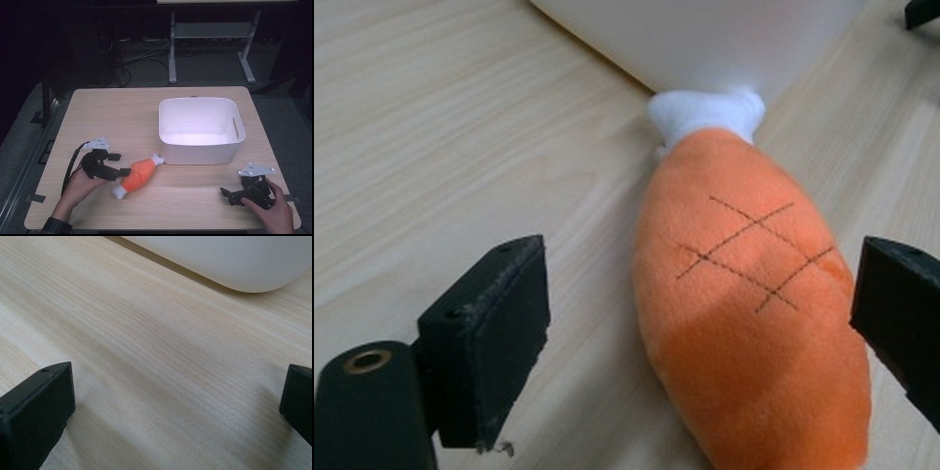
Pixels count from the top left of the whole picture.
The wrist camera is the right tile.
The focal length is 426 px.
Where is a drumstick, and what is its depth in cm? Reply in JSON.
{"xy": [749, 323], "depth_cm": 12.7}
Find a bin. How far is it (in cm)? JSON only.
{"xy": [700, 37], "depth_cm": 19.0}
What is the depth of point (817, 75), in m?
0.293
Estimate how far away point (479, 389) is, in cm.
6.5
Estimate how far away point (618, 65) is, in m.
0.230
